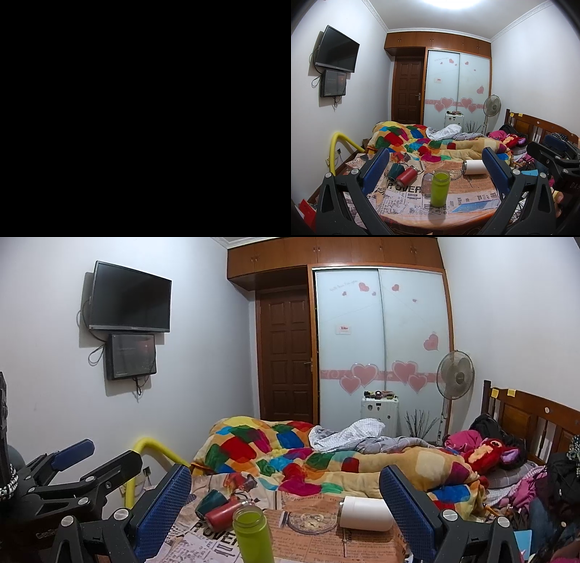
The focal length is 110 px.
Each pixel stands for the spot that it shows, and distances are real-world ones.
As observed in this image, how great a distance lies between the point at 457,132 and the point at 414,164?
66.7 cm

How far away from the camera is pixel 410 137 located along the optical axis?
1146 millimetres

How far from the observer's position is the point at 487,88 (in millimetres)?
2341

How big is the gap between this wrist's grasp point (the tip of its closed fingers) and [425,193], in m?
0.42

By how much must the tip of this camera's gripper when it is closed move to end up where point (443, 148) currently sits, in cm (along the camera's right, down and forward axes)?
(6.8, 26.0, 87.3)

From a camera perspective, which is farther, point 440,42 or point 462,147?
point 440,42

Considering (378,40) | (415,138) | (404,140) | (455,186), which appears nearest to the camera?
(455,186)

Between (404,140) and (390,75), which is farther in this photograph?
(390,75)

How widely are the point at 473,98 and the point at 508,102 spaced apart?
33.24 inches

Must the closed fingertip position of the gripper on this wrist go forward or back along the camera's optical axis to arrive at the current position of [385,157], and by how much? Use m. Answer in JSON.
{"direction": "back", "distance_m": 0.025}

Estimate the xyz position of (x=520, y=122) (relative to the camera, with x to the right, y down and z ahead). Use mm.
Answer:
(1237, 94, 1269)

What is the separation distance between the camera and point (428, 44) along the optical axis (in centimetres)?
207.8

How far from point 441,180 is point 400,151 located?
1.984 ft

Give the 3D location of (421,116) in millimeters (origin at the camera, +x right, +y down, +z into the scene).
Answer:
(-317, -2, 2378)

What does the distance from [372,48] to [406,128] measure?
1.71 meters

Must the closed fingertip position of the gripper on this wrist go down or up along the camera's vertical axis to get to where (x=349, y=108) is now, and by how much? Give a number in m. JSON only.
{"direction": "up", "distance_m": 0.144}

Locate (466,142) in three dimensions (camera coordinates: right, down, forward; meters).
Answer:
(0.277, 0.238, 0.974)

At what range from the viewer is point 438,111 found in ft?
7.92

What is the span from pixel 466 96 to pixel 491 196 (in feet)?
7.20

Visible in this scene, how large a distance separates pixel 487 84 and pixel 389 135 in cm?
234.2

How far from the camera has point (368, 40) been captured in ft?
4.36

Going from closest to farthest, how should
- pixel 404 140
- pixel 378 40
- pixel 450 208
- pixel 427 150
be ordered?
pixel 450 208 < pixel 427 150 < pixel 404 140 < pixel 378 40

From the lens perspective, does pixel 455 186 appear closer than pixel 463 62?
Yes

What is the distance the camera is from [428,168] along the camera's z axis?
0.70 m

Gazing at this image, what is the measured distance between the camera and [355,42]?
0.94m

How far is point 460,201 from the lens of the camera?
36.6cm

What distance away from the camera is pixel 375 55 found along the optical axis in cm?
174.9
